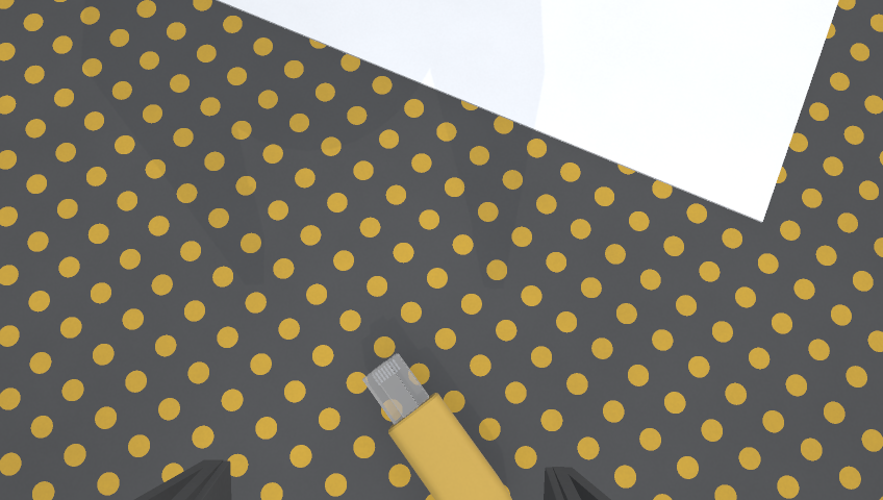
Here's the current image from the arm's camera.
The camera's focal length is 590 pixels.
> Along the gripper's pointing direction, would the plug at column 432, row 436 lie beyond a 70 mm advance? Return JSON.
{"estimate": false}
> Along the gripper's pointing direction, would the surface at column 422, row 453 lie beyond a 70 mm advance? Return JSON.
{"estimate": false}
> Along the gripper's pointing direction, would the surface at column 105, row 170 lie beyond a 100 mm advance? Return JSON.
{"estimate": false}
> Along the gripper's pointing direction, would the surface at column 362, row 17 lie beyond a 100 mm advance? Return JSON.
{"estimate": false}
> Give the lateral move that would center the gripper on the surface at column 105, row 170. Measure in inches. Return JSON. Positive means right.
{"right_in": -3.6}
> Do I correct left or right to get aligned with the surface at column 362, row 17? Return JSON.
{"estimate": "left"}
